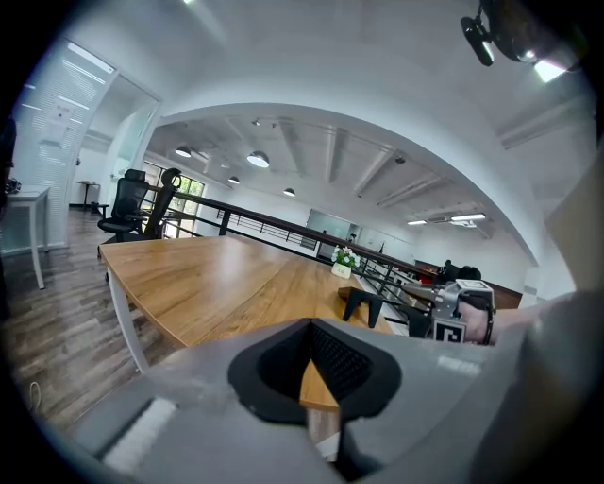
> what is distance of pixel column 212, row 251 to the camera
Use cm. Round it. Say it as you would aloud.
Fifty-nine centimetres.
> More than 200 centimetres between the camera and pixel column 291, row 115? Return a boolean.
False
> As seen in the photo, which lies farther from the camera: pixel column 388, row 230 or pixel column 410, row 181?
Pixel column 388, row 230.
